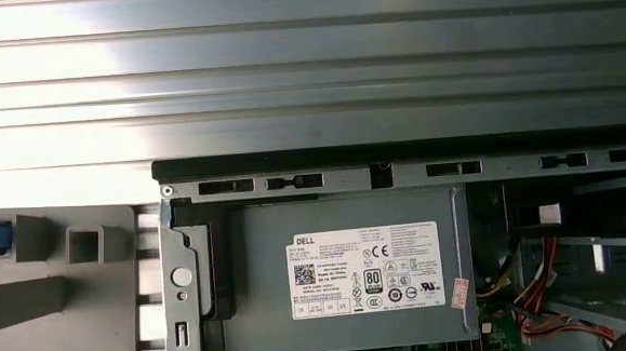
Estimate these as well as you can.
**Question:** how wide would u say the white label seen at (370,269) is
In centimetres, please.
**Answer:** 4.2 cm.

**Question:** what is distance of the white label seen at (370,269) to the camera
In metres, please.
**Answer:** 0.216 m.

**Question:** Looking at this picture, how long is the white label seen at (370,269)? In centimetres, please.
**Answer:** 7.7 cm.

